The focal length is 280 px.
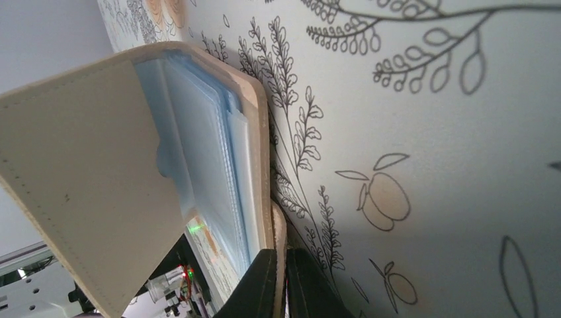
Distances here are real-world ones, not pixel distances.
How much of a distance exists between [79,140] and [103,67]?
2.8 cm

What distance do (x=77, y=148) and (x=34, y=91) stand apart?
2.1cm

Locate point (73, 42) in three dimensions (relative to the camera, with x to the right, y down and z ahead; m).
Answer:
(-0.343, -0.196, 0.462)

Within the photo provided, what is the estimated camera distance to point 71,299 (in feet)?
1.132

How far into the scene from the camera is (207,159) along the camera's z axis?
113 mm

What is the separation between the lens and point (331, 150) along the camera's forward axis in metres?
0.062

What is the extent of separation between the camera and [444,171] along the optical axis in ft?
0.135

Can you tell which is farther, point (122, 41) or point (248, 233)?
point (122, 41)

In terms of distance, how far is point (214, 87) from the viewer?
0.084 metres

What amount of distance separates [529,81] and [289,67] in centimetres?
4.5

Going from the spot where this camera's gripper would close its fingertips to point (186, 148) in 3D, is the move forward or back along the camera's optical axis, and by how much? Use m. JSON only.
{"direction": "forward", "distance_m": 0.038}

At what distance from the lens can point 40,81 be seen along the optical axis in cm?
8.5

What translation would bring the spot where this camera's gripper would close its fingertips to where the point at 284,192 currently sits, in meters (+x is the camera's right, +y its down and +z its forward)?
(-0.001, -0.024, -0.005)

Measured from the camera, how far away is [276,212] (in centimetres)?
9.3

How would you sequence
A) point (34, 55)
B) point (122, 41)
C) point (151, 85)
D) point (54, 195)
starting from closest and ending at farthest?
1. point (54, 195)
2. point (151, 85)
3. point (122, 41)
4. point (34, 55)

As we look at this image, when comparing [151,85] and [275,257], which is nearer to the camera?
[275,257]

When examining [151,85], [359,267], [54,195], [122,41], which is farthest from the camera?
[122,41]

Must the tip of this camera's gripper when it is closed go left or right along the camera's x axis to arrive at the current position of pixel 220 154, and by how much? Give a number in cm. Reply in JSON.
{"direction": "left", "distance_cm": 2.3}

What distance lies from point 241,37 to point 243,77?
13mm

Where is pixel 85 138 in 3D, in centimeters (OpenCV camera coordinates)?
(-6.8, -0.8, 9.8)

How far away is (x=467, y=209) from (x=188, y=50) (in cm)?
10.8

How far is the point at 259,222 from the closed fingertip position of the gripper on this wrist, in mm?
16

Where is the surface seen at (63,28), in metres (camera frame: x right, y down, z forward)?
(-0.346, -0.211, 0.445)

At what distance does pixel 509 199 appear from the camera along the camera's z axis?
1.38 inches

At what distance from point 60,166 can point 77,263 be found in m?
0.037

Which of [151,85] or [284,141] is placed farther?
[151,85]

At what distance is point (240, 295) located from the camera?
6.2cm
